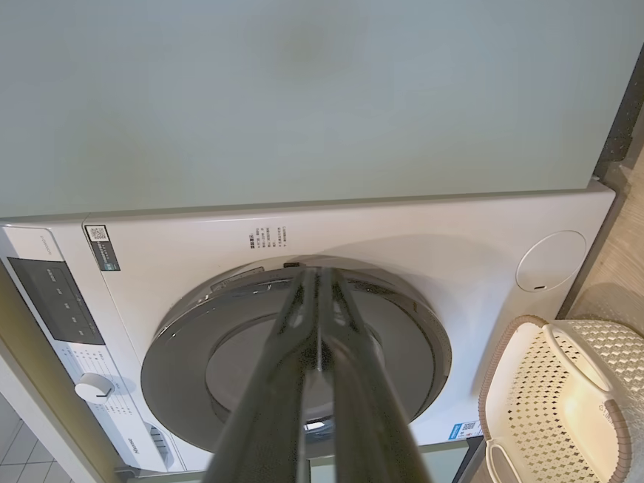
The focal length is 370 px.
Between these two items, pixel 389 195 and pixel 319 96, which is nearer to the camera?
pixel 319 96

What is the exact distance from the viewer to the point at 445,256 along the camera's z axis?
488mm

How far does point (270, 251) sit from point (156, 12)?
267 millimetres

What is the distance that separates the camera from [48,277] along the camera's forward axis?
0.434 meters

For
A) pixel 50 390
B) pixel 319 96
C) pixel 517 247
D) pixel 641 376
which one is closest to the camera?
pixel 319 96

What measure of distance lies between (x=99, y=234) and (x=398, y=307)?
37.1 centimetres

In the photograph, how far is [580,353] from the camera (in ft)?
1.373

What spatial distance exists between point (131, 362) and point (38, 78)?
0.390 metres

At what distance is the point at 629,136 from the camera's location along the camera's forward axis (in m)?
0.461

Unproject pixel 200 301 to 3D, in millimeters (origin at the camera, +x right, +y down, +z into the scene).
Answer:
(-150, 74, 446)

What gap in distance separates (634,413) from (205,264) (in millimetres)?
496

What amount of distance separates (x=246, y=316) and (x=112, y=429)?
376 mm

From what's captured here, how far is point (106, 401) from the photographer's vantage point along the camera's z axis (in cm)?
56.7

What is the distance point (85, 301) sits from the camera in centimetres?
45.5

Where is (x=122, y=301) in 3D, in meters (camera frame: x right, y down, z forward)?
(-0.255, 0.076, 0.459)

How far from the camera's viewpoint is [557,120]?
1.318ft

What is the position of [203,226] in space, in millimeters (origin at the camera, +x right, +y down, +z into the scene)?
(-136, -17, 412)

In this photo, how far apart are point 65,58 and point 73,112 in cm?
4.7

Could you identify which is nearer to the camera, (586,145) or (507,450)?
(586,145)

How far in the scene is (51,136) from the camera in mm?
339

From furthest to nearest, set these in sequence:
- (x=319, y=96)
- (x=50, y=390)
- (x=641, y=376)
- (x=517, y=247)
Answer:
1. (x=50, y=390)
2. (x=517, y=247)
3. (x=641, y=376)
4. (x=319, y=96)

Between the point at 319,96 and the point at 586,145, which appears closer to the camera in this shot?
the point at 319,96

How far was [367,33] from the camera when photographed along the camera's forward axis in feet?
1.083
